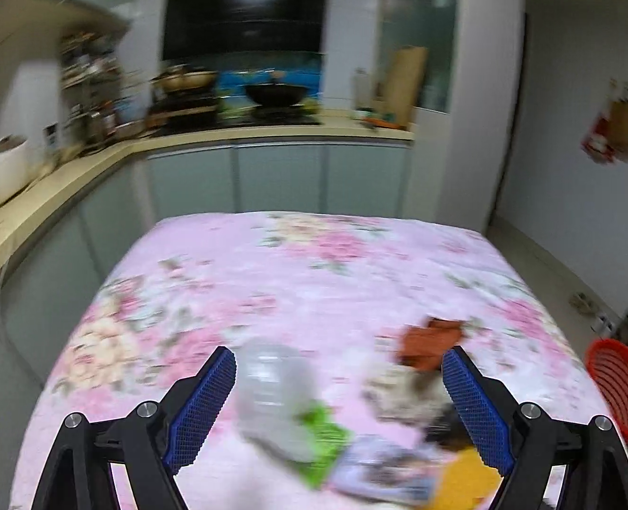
> The spot at (313, 191) is less than 200 centimetres from camera, true?
Yes.
> depth from camera for the spot at (325, 136)
In centimetres, please.
About 111.3 centimetres.
> How far from the camera would you say the spot at (381, 404) is? In centimetres, please.
About 21.4 centimetres.
> Compute the depth of the spot at (372, 492) in camera coordinates. In centimetres, please.
About 14.3 centimetres.
> What is the direct line distance between the spot at (325, 136) and the spot at (381, 404)? In centimetres, please.
About 108.2 centimetres.
> Can you tell if the spot at (108, 235) is more than 150 centimetres away from the camera?
No.
> Tell me how far into the scene the spot at (98, 250) sits, measured from the camera. In centimetres, please.
About 71.2 centimetres.
> The spot at (532, 69) is how far from the camera? In centimetres, please.
About 148.7 centimetres.
